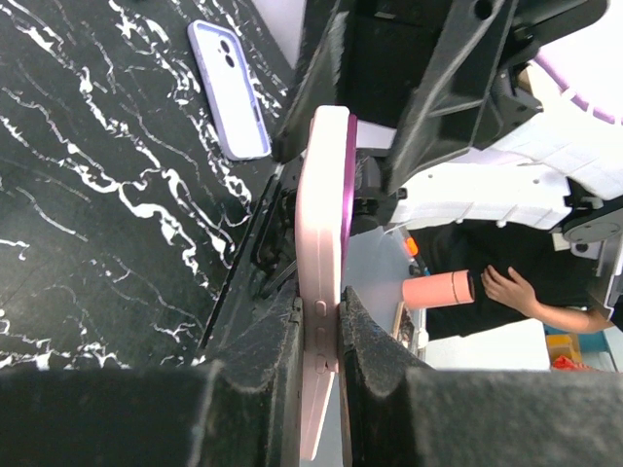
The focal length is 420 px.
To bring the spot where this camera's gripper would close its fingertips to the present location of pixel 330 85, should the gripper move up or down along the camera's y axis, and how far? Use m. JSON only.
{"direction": "up", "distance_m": 0.084}

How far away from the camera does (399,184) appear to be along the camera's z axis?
166mm

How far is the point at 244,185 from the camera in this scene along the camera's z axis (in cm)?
47.6

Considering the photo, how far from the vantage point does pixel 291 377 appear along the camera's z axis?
67mm

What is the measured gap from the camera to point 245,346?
87 mm

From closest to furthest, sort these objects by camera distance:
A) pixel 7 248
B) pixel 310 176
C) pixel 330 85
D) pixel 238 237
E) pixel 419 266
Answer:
pixel 310 176 < pixel 330 85 < pixel 7 248 < pixel 238 237 < pixel 419 266

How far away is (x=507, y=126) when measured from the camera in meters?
0.322

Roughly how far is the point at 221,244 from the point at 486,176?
29.3 cm

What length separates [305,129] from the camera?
16.9 centimetres

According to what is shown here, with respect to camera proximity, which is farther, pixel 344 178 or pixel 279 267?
pixel 279 267

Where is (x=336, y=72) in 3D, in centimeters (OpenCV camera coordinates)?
(1.1, -7.1, 18.6)

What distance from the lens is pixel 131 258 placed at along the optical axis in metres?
0.330

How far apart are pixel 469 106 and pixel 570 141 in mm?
223

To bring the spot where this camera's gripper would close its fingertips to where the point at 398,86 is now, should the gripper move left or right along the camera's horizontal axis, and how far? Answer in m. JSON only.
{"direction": "right", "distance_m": 0.040}

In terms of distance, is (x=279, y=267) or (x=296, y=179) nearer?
(x=279, y=267)

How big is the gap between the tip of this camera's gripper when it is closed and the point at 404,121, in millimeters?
69

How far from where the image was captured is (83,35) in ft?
1.101

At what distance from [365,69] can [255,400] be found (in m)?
0.193

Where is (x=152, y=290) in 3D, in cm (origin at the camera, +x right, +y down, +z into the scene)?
(-12.7, 4.6, 34.0)

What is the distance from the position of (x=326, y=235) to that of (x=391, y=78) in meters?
0.130

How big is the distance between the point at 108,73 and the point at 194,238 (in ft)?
0.505

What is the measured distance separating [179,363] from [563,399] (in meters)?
0.353

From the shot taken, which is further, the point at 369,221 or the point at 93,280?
the point at 369,221

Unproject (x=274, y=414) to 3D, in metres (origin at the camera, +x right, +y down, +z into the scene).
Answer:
(-0.004, 0.021, 0.048)

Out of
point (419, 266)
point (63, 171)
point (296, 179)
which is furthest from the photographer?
point (419, 266)

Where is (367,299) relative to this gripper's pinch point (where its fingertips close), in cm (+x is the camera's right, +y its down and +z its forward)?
(9.1, 9.0, 55.0)

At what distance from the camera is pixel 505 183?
45.2 centimetres
